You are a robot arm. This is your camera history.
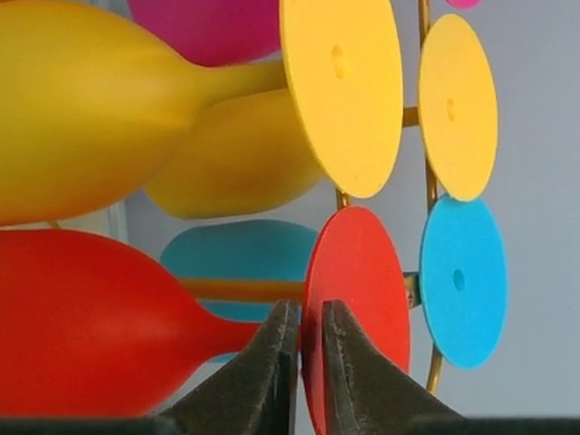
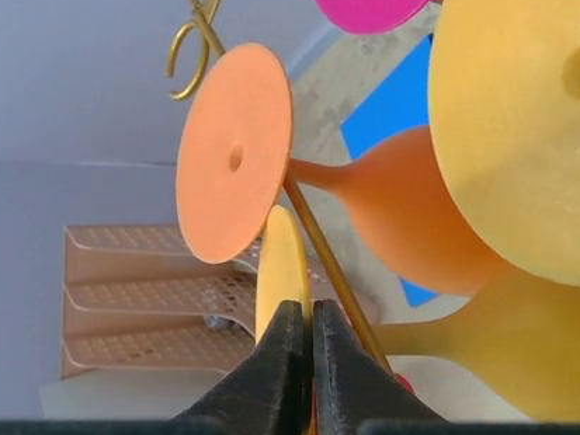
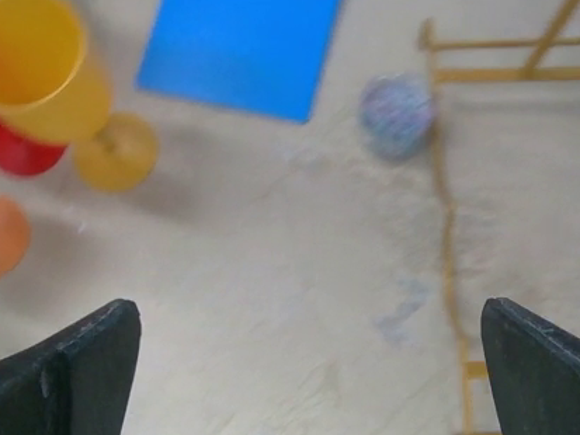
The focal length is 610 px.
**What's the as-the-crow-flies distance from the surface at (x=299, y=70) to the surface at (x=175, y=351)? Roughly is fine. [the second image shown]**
42 cm.

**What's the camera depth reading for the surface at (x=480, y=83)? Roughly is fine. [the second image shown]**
12 cm.

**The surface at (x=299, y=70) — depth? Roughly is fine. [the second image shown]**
82 cm.

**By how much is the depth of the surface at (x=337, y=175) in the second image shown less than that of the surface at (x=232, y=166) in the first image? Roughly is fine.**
5 cm.

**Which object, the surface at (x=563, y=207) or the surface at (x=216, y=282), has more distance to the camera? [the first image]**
The surface at (x=563, y=207).

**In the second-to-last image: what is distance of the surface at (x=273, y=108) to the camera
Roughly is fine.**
19 cm.

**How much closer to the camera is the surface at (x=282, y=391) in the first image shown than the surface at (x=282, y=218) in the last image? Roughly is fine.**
41 cm.

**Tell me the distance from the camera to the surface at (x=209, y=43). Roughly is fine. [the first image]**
30 cm.

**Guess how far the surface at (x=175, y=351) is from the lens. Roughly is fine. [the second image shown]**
85 cm.

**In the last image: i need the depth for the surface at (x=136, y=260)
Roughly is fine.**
51 cm.

